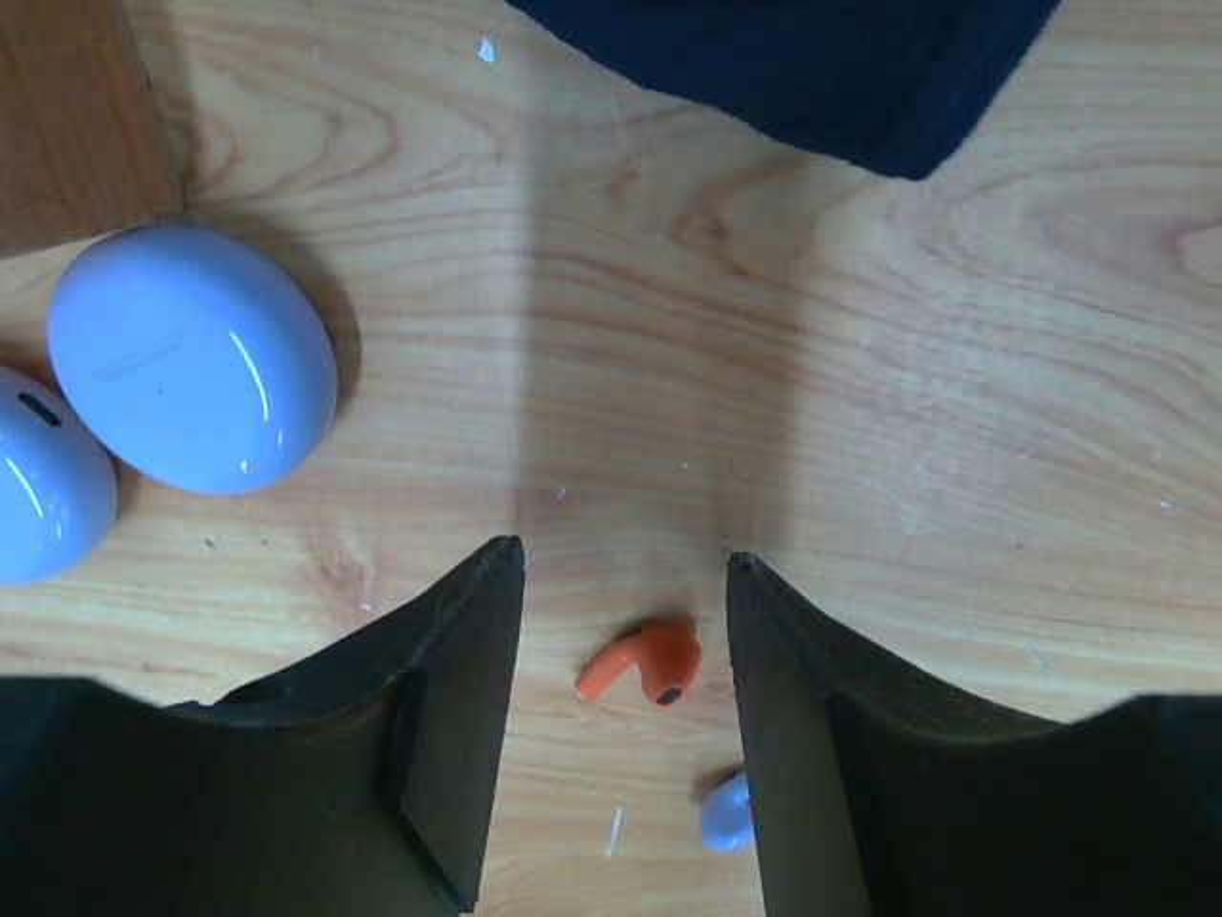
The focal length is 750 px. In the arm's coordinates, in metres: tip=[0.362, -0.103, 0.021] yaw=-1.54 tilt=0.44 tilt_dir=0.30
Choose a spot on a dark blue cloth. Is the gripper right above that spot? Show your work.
Dark blue cloth: pixel (881, 85)
Where the gripper would land: (623, 542)
Offset right in the picture ≈ 0.035 m
Offset up in the picture ≈ 0.084 m
Picture right, in the arm's axes = (cos(yaw), sin(yaw)) = (cos(-1.54), sin(-1.54)) = (0.031, -1.000)
Picture up, in the arm's axes = (-sin(yaw), cos(yaw)) = (1.000, 0.031)
Move = offset right * picture right + offset up * picture up = 0.035 * (0.031, -1.000) + 0.084 * (1.000, 0.031) = (0.085, -0.032) m
Goal = tip + move = (0.362, -0.103) + (0.085, -0.032) = (0.447, -0.135) m
Length of the move = sqrt(0.085^2 + (-0.032)^2) = 0.091 m
Lined up (within 0.02 m)? 0.091 >= 0.02, so no
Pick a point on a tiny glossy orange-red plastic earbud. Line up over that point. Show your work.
Tiny glossy orange-red plastic earbud: pixel (663, 648)
Where the gripper would land: (623, 542)
Offset right in the picture ≈ 0.010 m
Offset up in the picture ≈ -0.022 m
Picture right, in the arm's axes = (cos(yaw), sin(yaw)) = (cos(-1.54), sin(-1.54)) = (0.031, -1.000)
Picture up, in the arm's axes = (-sin(yaw), cos(yaw)) = (1.000, 0.031)
Move = offset right * picture right + offset up * picture up = 0.010 * (0.031, -1.000) + (-0.022) * (1.000, 0.031) = (-0.022, -0.011) m
Goal = tip + move = (0.362, -0.103) + (-0.022, -0.011) = (0.340, -0.114) m
Length of the move = sqrt((-0.022)^2 + (-0.011)^2) = 0.025 m
Lined up before the move (within 0.02 m)? 0.025 >= 0.02, so no
